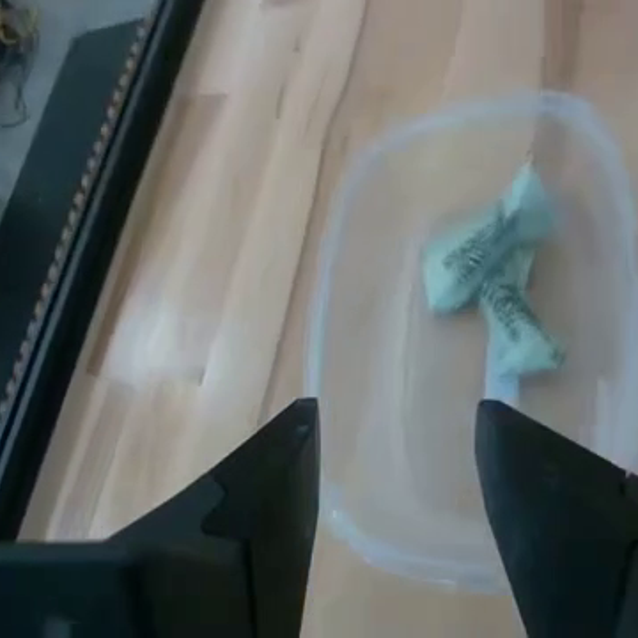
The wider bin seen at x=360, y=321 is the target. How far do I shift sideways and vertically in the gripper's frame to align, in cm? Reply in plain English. Go 0.5 cm left and 2.5 cm down.
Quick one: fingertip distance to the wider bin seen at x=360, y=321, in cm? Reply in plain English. 13.0 cm, roughly.
